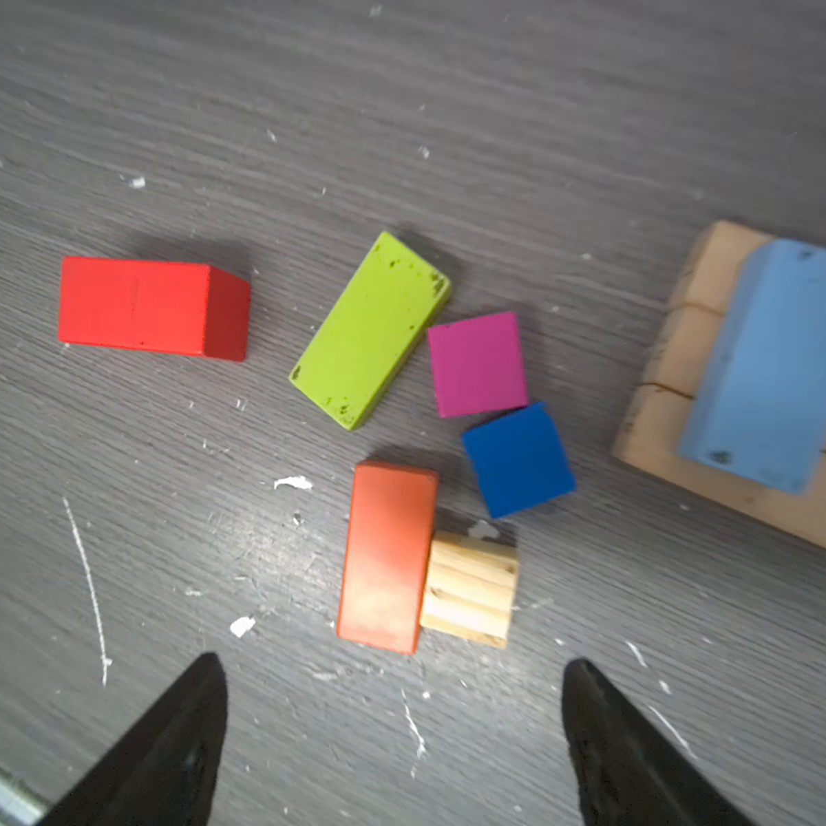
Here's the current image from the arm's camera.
### If the photo were rotated 90 degrees clockwise, which would be further right: the dark blue cube at pixel [516, 451] or the lime bar at pixel [397, 290]?
the lime bar

### Putting the orange block at pixel [392, 509] into the spot the dark blue cube at pixel [516, 451] currently occupies means moving it which way in the image, right or left?
right

### A point further along the ray from the dark blue cube at pixel [516, 451] past the orange block at pixel [392, 509] lies on which side of the orange block at pixel [392, 509], right or left?
left

